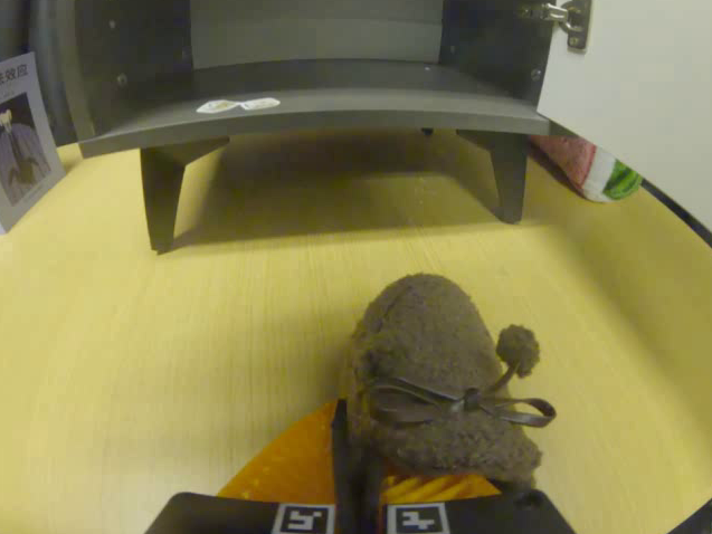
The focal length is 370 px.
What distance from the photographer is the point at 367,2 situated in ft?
1.220

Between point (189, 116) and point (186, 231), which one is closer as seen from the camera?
point (189, 116)

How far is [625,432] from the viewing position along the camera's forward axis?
17.3 cm

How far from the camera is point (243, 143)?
17.92 inches

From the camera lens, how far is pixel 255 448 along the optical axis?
17.9cm

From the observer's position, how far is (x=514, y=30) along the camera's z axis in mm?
263

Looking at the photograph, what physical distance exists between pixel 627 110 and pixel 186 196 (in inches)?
16.03

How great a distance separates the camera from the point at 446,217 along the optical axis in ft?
1.114

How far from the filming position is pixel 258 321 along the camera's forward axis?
246 mm

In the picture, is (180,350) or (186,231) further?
(186,231)

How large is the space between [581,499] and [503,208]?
0.961 feet

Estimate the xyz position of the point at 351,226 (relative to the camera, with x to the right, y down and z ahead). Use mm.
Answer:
(-4, -42, 326)

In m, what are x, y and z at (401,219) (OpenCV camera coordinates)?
(0.042, -0.051, 0.335)

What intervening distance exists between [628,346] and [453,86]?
305mm

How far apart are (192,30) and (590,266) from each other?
0.565 m

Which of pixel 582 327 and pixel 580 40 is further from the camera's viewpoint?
pixel 582 327

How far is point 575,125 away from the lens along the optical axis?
0.702 feet

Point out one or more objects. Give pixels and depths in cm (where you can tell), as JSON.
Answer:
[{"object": "desk", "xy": [84, 352], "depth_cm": 21.4}, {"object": "shoe cabinet", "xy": [319, 17], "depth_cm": 37.8}, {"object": "fuzzy brown shoe", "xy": [444, 374]}]
